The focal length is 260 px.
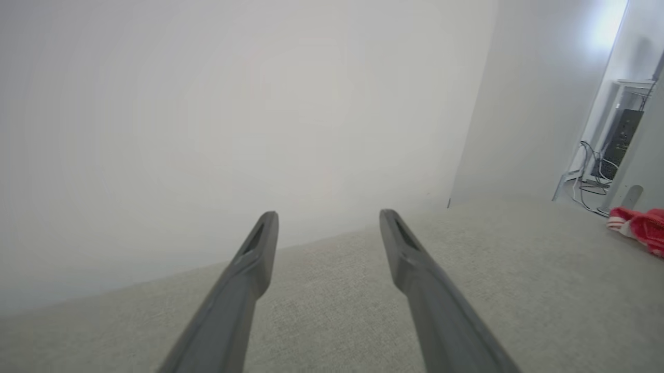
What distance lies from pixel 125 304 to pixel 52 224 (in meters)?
0.18

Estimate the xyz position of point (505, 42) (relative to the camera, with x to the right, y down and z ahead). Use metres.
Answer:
(0.422, -0.328, 0.602)

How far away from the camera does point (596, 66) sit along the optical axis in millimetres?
840

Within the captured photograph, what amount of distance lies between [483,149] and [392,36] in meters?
0.45

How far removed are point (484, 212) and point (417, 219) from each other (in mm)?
125

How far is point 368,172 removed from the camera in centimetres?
53.7

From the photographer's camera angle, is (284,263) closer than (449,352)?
No

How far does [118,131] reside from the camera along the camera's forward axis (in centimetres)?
30.4

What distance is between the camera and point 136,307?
0.23m

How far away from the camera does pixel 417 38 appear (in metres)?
0.47

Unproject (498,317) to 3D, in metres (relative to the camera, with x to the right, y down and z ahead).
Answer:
(0.146, 0.122, 0.217)

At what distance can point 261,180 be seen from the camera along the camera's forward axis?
1.396ft

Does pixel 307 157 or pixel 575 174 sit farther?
pixel 575 174

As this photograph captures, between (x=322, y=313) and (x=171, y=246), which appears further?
(x=171, y=246)

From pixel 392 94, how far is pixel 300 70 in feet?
0.65

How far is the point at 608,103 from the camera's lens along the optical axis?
1250 millimetres

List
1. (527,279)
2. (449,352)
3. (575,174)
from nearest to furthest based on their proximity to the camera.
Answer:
1. (449,352)
2. (527,279)
3. (575,174)

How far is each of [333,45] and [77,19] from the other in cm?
30.3

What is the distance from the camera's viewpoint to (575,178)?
1.39 meters

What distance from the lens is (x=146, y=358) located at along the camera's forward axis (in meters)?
0.18

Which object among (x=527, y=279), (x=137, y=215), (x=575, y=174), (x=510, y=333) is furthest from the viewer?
(x=575, y=174)

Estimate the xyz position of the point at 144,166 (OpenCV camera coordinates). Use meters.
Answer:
(-0.248, -0.015, 0.336)

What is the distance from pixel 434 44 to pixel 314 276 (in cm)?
49.0
